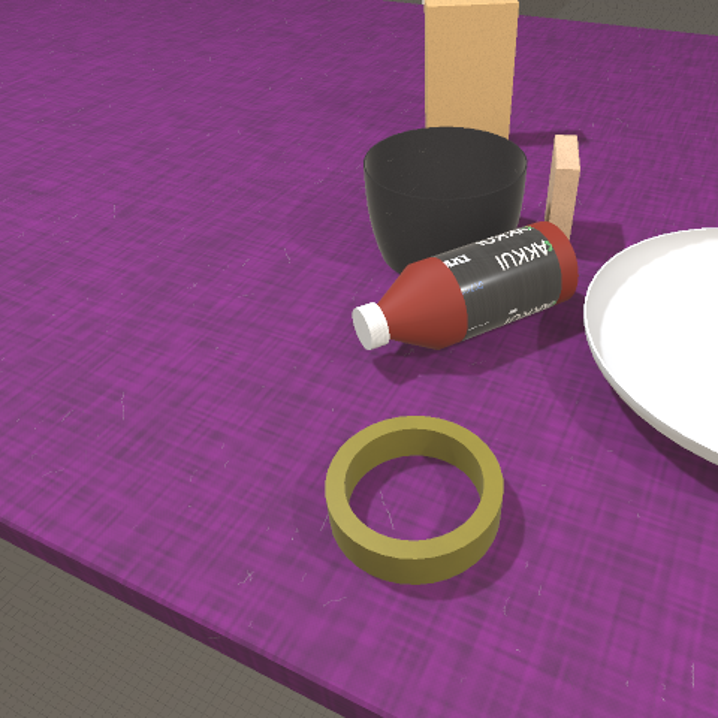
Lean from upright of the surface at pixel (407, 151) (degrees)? 2
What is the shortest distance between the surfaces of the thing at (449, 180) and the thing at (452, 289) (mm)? 8
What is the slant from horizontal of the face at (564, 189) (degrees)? 90
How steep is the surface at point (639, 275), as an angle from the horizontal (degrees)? 36
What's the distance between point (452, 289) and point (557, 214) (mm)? 154
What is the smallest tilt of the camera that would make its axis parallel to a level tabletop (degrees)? 41
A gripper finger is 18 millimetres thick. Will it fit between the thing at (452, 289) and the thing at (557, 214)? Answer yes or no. yes
